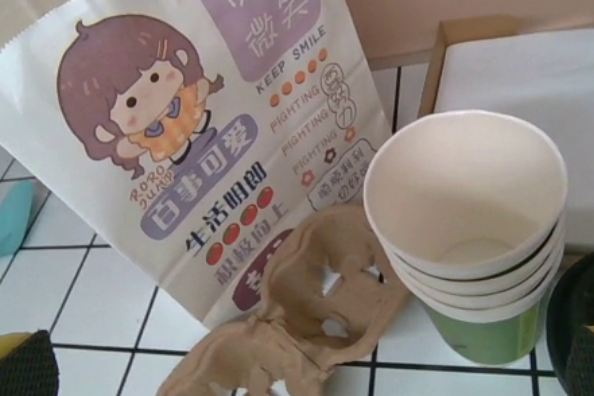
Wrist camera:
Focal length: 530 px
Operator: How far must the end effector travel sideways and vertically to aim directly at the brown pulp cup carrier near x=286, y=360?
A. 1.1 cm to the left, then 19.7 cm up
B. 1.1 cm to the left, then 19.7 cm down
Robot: B. 1.1 cm to the left, then 19.7 cm down
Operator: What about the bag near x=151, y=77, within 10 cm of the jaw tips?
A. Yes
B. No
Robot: B. No
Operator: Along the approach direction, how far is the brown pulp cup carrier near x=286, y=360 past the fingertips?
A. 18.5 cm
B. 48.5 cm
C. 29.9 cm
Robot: A. 18.5 cm
